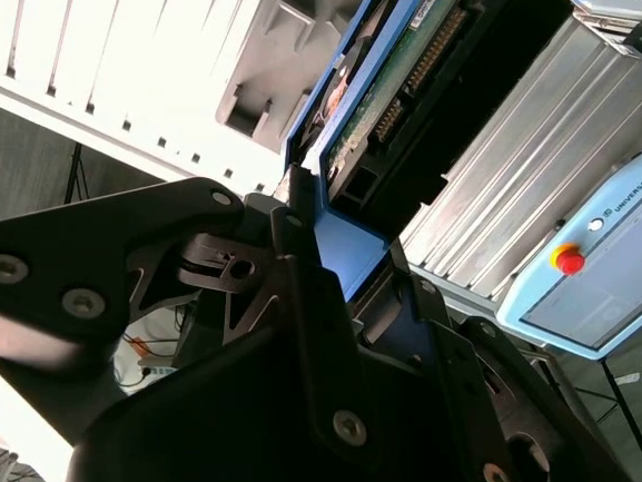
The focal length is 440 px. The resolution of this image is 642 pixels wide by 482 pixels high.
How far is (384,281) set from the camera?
0.134 metres

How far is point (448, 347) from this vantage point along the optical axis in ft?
0.319

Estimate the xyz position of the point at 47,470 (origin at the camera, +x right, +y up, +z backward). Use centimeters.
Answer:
(-4.1, -3.5, -6.4)

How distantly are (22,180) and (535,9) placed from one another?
5.181 feet

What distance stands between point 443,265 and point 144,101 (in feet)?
1.357

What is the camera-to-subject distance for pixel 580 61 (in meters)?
0.460

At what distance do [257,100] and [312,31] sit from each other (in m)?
0.086

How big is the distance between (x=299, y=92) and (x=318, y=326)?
405 millimetres

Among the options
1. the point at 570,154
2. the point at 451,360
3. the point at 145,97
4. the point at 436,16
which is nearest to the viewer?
the point at 451,360

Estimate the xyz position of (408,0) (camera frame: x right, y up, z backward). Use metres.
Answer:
(0.027, 0.074, -0.137)

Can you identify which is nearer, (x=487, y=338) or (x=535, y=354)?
(x=487, y=338)

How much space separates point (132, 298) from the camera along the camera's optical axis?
0.299 ft

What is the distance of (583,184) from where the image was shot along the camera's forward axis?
0.538 meters

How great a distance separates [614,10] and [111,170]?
4.304ft

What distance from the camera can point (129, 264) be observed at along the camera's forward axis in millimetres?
84

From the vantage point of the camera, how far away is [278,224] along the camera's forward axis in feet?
0.363

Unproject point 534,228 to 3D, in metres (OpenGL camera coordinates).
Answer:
(0.271, 0.015, -0.568)

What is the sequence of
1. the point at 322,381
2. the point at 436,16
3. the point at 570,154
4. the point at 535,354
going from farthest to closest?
the point at 535,354 → the point at 570,154 → the point at 436,16 → the point at 322,381

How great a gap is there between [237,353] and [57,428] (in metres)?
0.029

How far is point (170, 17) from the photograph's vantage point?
416mm

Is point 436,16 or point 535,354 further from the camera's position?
point 535,354

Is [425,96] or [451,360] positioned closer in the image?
[451,360]

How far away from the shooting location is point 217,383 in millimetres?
69
